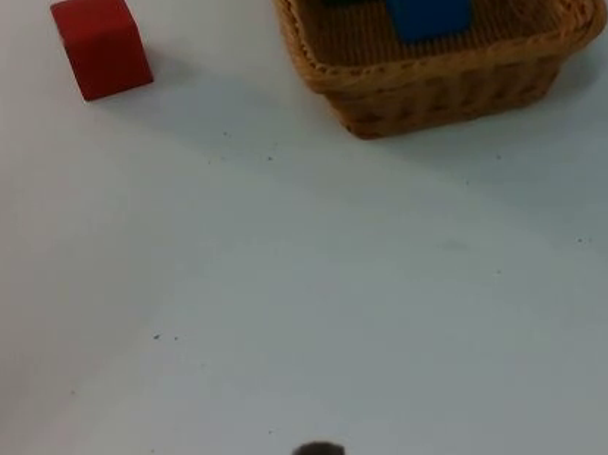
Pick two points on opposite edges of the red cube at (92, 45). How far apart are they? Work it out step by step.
Physical size ≈ 4.6 cm
Opposite edges: (68, 54), (137, 31)
Size in the image = √((137 - 68)² + (54 - 31)²) = 73 px
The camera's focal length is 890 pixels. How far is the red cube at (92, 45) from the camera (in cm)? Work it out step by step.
Distance from the camera = focal length · physical size / size in the image = 890 · 4.6 / 73 = 56.1 cm
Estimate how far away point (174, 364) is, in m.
0.47
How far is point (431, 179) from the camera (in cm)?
55.4
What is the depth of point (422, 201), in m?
0.54
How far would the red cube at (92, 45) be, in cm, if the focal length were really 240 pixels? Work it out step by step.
Distance from the camera = focal length · physical size / size in the image = 240 · 4.6 / 73 = 15.1 cm
